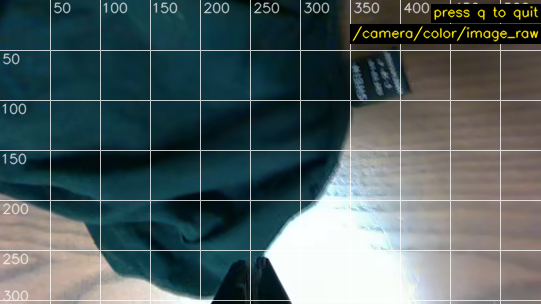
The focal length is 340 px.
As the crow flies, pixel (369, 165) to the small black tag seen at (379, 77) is 4.0 cm.
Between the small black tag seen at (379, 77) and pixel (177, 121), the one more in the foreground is the small black tag seen at (379, 77).
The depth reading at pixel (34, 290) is 22.0 cm.
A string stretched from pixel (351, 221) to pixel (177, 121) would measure 10.2 cm.
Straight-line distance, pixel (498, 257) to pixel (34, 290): 27.9 cm.
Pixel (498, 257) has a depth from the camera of 15.4 cm.
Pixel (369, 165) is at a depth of 15.9 cm.
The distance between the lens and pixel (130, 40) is 17.0 cm.
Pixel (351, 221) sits 16.5 cm from the camera.
